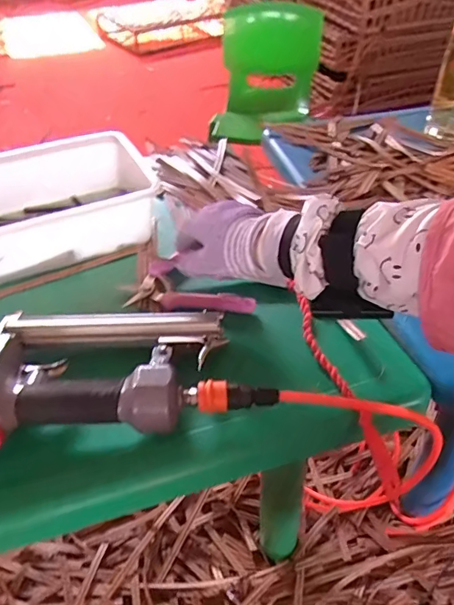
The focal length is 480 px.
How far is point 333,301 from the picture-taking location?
16.06 inches

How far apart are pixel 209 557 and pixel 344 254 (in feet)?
2.015

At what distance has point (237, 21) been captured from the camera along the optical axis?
4.329 feet

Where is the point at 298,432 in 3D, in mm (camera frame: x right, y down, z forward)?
(61, 111, 408)

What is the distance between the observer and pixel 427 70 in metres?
2.097

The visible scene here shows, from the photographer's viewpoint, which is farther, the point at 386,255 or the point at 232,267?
the point at 232,267

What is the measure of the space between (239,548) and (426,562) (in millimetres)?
293

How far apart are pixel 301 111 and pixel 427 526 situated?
3.901 feet

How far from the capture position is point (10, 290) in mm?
557

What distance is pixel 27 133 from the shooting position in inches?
88.68

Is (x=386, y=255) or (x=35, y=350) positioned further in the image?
(x=35, y=350)

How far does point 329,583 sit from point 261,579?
0.103m

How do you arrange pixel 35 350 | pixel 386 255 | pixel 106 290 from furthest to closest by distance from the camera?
pixel 106 290, pixel 35 350, pixel 386 255

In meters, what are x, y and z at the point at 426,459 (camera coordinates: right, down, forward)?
(0.212, 0.168, 0.510)

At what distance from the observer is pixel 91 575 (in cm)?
71.9

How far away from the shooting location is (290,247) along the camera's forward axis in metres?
0.388

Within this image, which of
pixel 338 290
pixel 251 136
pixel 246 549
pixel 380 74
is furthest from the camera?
pixel 380 74

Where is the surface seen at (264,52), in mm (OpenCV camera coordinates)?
(105, -709, 1416)

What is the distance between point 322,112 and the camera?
7.308 feet

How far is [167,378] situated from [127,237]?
0.277 meters

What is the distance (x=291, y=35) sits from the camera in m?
1.382

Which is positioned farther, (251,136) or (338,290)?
(251,136)

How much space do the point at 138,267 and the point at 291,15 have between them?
114.7 cm
